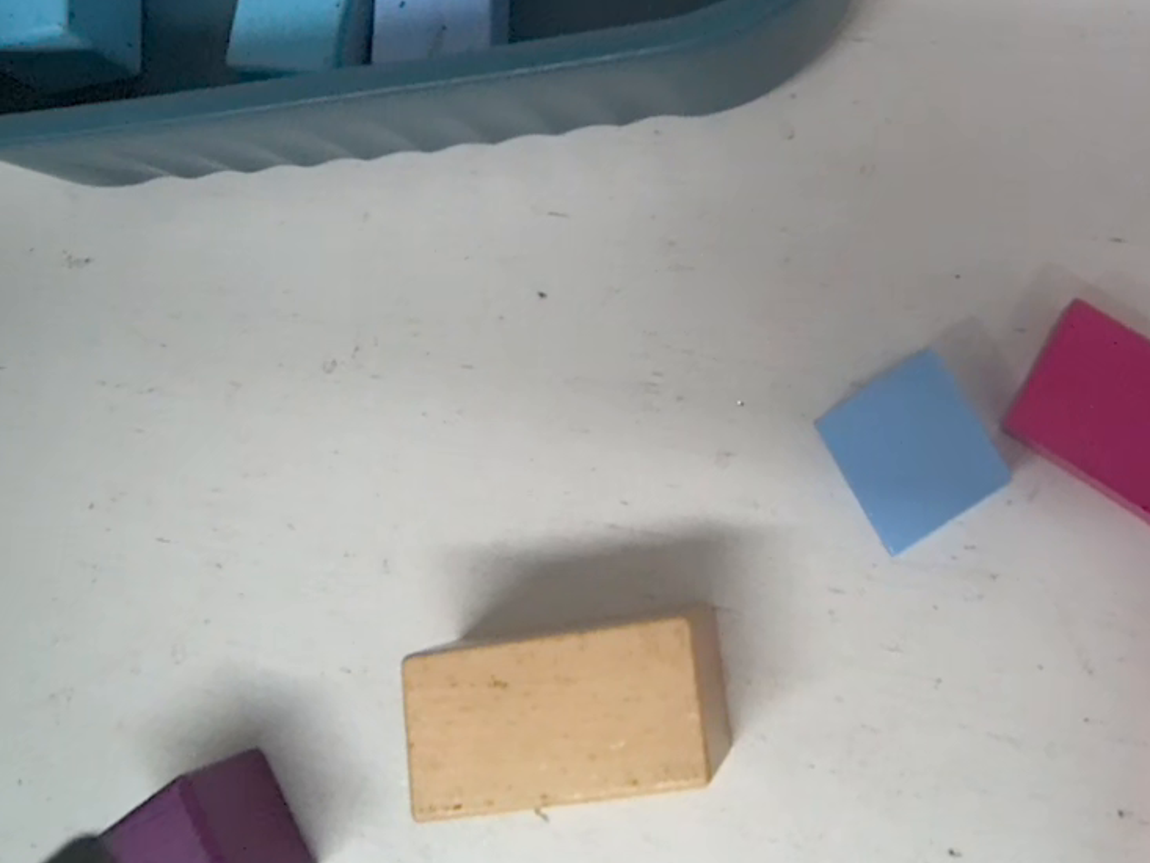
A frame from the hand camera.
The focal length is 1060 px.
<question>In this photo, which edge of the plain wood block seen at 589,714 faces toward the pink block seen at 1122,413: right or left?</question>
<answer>right</answer>
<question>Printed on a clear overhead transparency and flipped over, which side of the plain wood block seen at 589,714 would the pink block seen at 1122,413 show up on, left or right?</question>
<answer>left</answer>
